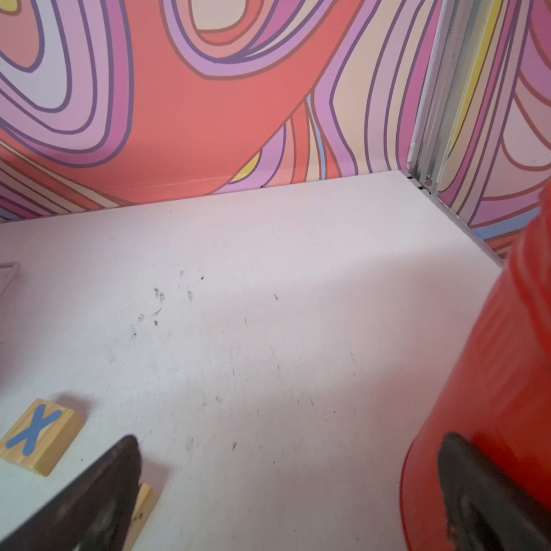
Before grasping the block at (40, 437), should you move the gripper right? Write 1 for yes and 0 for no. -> 0
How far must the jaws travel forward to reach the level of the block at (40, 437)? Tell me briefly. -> Close to 5.4 centimeters.
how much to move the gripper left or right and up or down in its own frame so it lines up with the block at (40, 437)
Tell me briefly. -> Move 14.7 centimeters to the left and 6.7 centimeters down.
